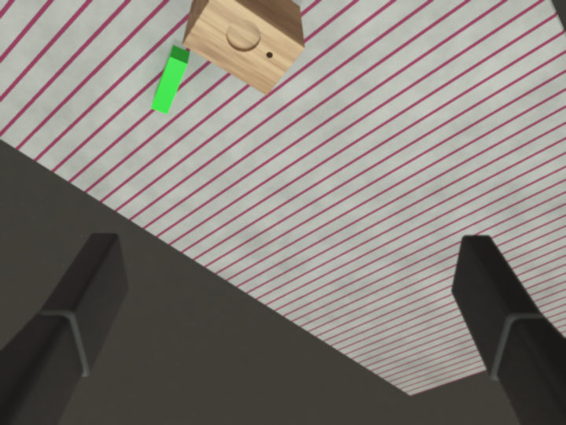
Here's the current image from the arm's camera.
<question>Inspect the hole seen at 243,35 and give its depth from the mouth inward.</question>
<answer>0.5 centimetres.</answer>
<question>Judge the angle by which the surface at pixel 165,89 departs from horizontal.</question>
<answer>0°.</answer>
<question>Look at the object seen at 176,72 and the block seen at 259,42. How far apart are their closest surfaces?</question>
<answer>4.2 centimetres.</answer>
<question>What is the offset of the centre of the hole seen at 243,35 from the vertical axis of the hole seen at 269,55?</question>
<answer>2.5 centimetres.</answer>
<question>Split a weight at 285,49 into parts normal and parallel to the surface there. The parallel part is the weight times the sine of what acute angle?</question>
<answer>0°.</answer>
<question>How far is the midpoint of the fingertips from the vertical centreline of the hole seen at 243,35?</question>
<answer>7.4 centimetres.</answer>
